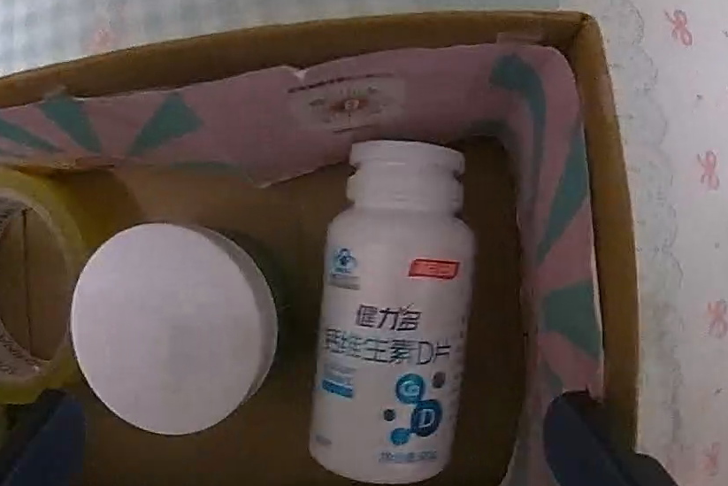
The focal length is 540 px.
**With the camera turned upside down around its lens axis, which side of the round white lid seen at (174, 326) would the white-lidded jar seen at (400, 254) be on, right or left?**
left

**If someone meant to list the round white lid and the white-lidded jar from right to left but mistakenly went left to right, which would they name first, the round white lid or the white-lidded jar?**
the round white lid

